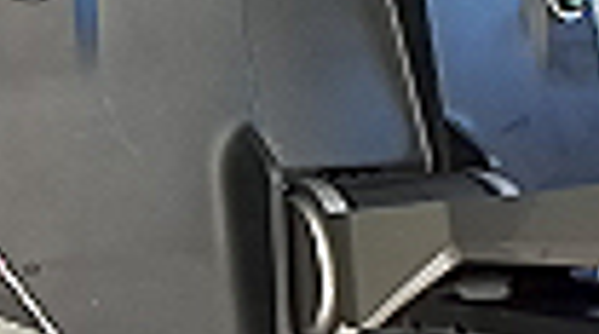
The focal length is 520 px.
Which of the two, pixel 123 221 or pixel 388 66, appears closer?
pixel 123 221

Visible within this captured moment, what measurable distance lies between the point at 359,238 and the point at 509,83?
317 millimetres

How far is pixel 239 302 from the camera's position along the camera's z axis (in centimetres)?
39.3

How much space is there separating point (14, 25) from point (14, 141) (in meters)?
0.088

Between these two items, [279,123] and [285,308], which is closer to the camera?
[285,308]

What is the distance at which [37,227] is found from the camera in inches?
14.14

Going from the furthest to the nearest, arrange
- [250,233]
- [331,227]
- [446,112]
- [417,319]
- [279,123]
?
[446,112] > [279,123] > [250,233] > [331,227] > [417,319]

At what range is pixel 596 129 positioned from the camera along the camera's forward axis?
0.610 metres

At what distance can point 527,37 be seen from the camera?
58.6 centimetres

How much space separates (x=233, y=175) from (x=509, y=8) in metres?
0.369

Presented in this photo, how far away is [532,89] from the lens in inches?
22.82

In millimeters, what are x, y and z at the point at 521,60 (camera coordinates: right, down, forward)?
(230, -112, 579)

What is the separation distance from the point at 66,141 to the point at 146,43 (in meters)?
0.102

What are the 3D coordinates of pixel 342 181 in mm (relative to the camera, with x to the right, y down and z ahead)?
(33, 11, 413)

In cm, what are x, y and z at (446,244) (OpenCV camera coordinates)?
(7.7, 4.2, 28.9)

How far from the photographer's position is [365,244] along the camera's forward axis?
33.7cm

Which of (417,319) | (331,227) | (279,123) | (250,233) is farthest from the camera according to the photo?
(279,123)

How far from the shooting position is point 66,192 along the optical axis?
1.213 ft

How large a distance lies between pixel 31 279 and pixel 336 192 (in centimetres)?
22.8

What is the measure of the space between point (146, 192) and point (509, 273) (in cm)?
25.0

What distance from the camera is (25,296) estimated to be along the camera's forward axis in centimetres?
34.9

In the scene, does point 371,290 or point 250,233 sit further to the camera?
point 250,233

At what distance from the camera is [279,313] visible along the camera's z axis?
1.253 ft
